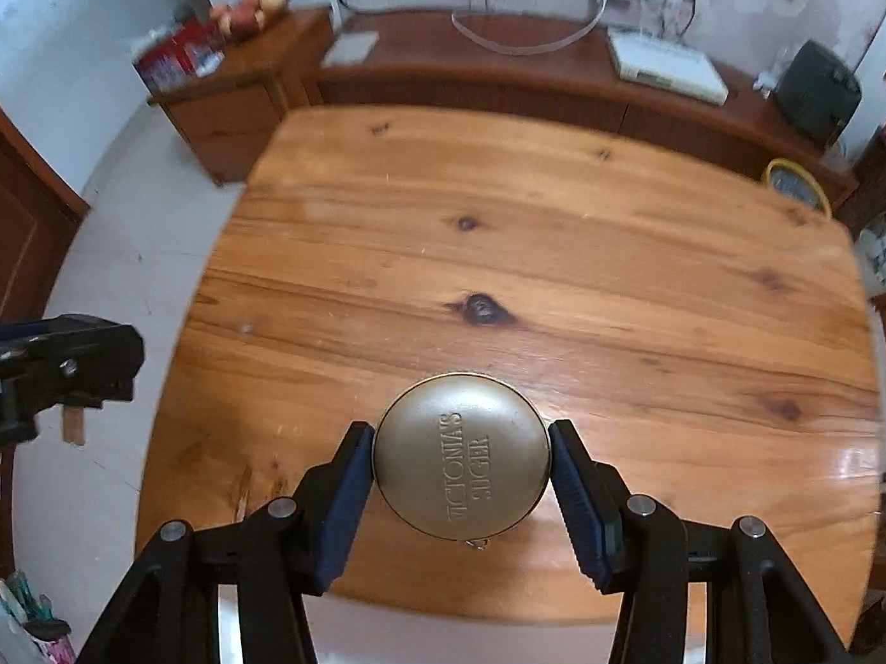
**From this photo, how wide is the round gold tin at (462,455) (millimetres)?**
Approx. 44 millimetres.

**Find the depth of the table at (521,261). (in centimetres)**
Approx. 26.4 centimetres.

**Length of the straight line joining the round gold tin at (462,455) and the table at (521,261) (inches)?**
Approx. 7.7 inches.

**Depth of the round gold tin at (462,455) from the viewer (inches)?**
Approx. 3.5 inches.

